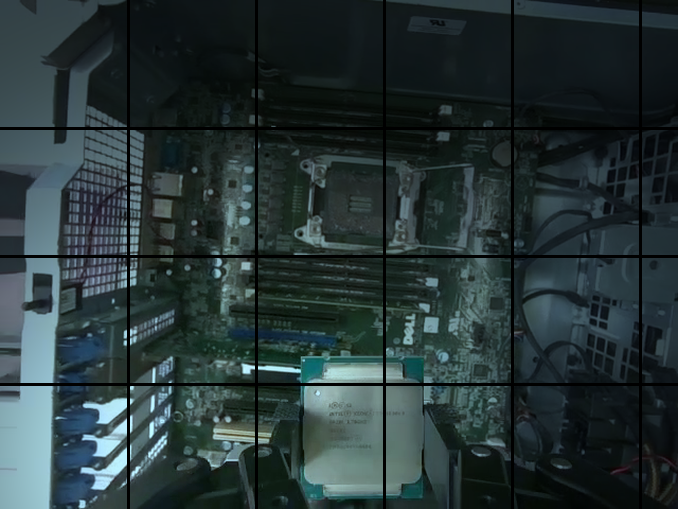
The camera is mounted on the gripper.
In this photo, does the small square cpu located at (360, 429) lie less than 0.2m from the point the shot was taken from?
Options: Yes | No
Yes
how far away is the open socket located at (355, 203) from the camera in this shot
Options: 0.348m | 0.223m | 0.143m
0.348m
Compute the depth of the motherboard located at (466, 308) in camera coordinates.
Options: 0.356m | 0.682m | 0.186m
0.356m
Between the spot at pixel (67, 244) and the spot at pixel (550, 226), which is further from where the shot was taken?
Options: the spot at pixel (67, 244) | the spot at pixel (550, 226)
the spot at pixel (550, 226)
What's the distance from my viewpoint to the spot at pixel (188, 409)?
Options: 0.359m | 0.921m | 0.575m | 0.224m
0.359m
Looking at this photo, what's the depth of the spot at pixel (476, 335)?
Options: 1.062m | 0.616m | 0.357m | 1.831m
0.357m
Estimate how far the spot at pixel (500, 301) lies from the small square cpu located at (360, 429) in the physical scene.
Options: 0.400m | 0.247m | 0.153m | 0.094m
0.247m
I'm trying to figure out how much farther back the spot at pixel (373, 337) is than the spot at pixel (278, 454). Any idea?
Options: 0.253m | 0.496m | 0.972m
0.253m
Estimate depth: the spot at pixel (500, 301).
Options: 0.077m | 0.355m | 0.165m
0.355m
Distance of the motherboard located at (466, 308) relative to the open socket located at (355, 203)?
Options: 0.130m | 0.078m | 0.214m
0.130m
